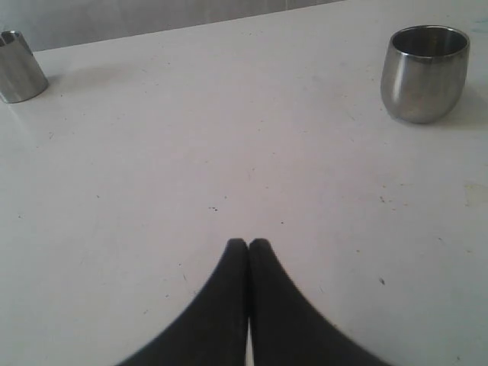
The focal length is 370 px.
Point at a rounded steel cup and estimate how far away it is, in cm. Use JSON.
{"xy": [425, 72], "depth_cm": 33.3}
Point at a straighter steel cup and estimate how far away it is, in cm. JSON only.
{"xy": [19, 66], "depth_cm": 52.0}
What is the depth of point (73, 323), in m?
0.25
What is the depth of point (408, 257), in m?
0.26
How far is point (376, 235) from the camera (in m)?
0.28
